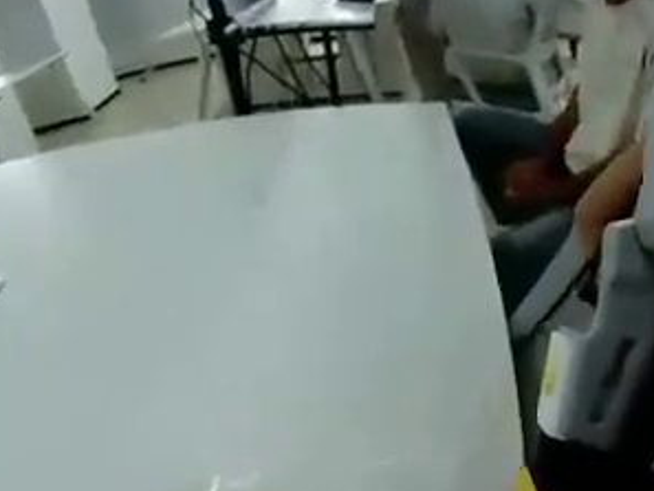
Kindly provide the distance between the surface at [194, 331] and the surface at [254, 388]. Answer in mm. Roughly 88 mm.
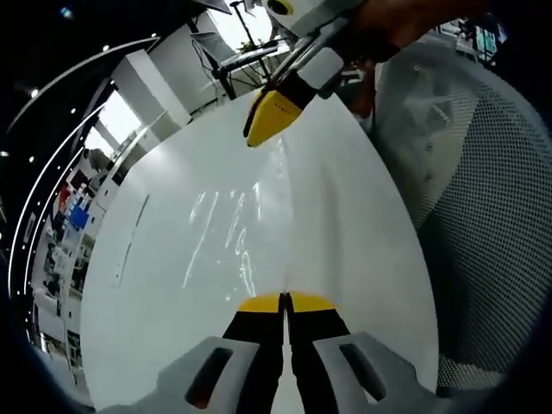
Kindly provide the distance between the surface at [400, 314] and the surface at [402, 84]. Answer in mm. Roughly 256 mm.
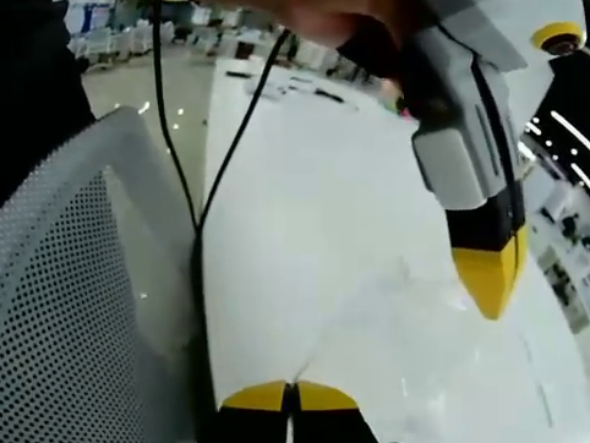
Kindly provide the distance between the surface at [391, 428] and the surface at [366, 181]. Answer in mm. Roughly 437 mm.
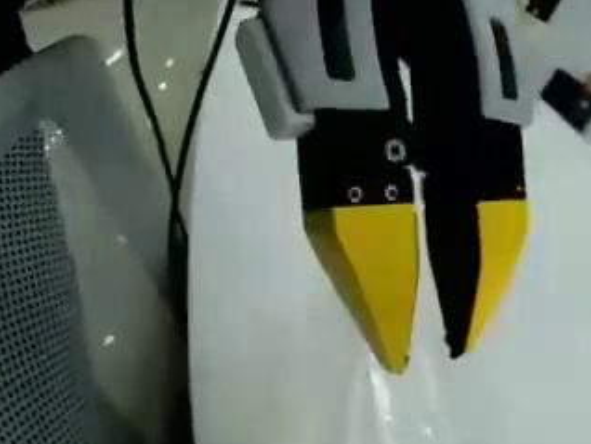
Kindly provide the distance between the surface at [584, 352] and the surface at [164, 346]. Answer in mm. Roughly 383 mm.
